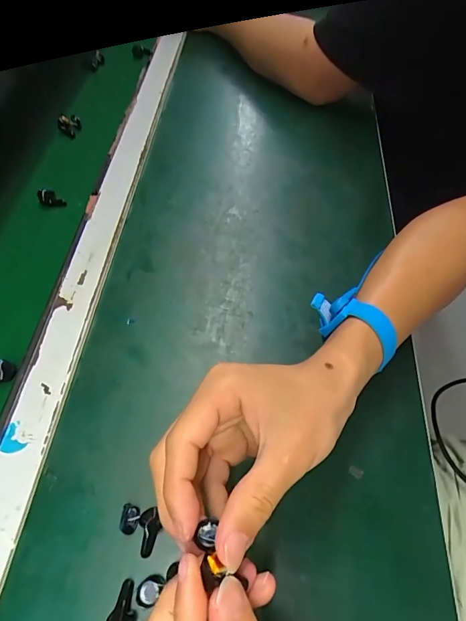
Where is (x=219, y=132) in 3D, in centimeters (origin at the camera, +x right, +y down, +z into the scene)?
(-1.8, -23.9, 51.7)

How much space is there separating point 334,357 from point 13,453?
255 millimetres

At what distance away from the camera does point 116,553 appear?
10.39 inches

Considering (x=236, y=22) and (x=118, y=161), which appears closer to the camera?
(x=118, y=161)

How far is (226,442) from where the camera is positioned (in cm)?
22.9

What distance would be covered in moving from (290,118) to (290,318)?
296 mm

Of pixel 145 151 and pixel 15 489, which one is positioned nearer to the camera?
pixel 15 489

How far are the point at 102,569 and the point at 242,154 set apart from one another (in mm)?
446

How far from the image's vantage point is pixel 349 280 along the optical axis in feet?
1.23

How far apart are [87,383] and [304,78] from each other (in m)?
0.47

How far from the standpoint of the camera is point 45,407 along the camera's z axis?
0.32 m

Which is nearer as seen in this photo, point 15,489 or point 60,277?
point 15,489

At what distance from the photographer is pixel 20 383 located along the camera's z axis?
32.7cm

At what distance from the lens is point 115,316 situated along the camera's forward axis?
0.36 m

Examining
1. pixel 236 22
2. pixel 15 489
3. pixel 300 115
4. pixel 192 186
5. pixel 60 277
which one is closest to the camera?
pixel 15 489

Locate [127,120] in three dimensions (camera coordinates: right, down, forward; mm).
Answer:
(-140, -253, 512)

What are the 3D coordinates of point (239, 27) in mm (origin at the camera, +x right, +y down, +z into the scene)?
(10, -432, 586)

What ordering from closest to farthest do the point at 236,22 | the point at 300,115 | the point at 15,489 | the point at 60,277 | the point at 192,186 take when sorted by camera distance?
1. the point at 15,489
2. the point at 60,277
3. the point at 192,186
4. the point at 300,115
5. the point at 236,22

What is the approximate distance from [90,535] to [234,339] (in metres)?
0.18

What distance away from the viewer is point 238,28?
0.59m

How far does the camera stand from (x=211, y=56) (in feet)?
2.07

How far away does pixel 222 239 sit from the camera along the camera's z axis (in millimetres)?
412

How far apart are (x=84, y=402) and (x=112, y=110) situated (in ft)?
1.37
